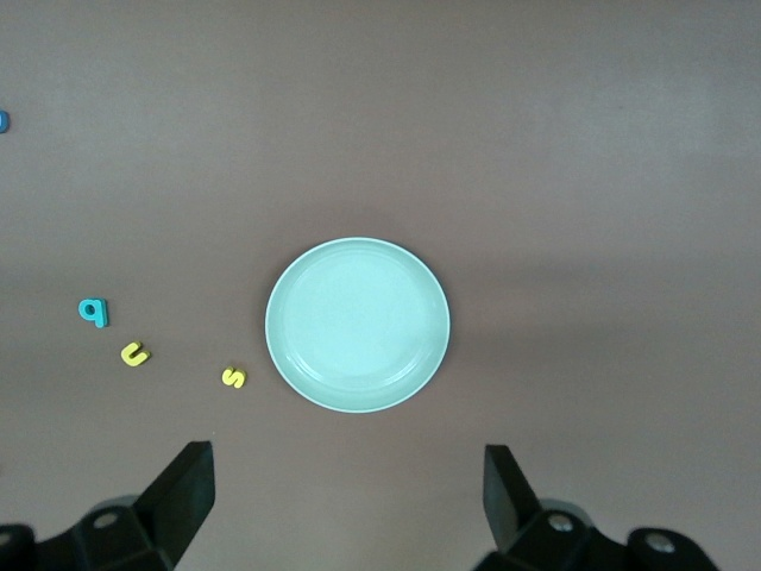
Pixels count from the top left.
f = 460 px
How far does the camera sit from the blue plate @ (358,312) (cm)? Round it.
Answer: approximately 51 cm
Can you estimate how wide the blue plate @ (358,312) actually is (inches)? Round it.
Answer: approximately 8 in
